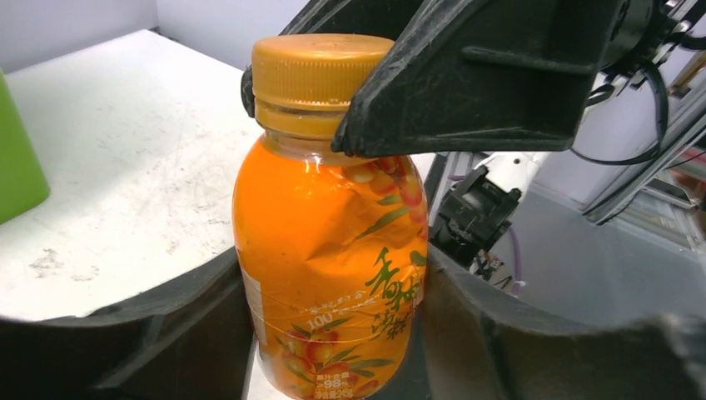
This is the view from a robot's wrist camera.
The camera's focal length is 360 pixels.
How far is the orange bottle from the end of the gripper fingers? Answer in centimetres.
~6.6 centimetres.
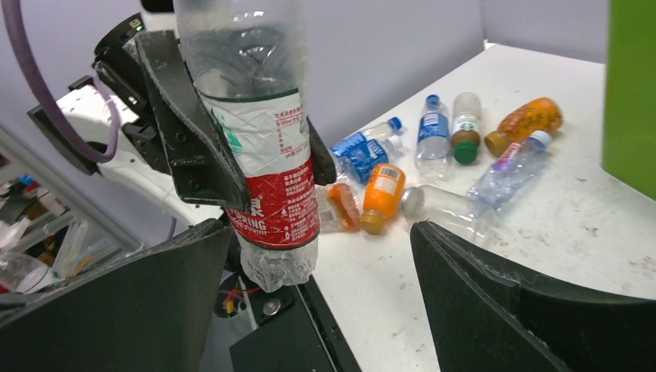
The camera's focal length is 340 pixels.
How far is the orange bottle near <386, 186> from the end of the gripper fingers? Answer in centimetres.
~43.0 centimetres.
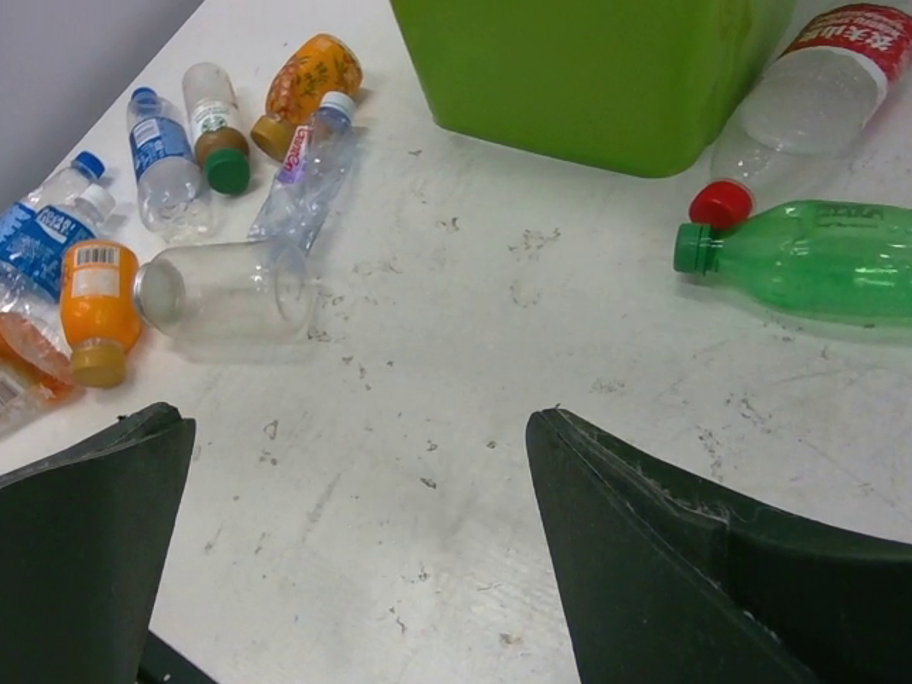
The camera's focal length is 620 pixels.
How far is the red cap near <723, 203> from the end of the gripper fingers? Answer in centimetres.
~32.1 centimetres.
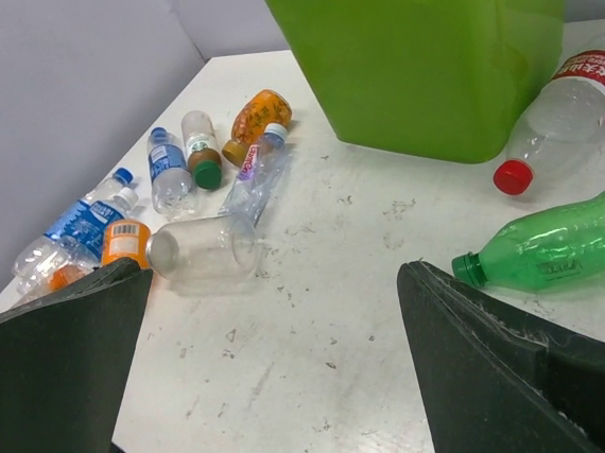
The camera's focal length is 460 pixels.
How far is the green bottle near <559, 245> from the end of the gripper fingers? Answer in centimetres.
~29.8 centimetres.
